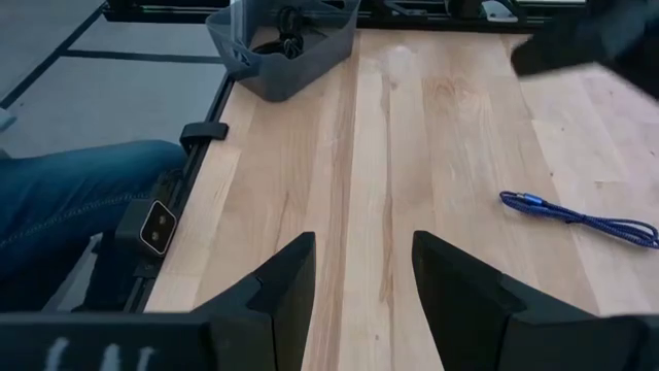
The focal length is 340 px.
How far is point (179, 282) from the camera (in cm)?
32.3
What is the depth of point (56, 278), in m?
0.700
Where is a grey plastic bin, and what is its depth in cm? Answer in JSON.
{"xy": [273, 75], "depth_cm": 43.4}
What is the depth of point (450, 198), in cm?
37.0
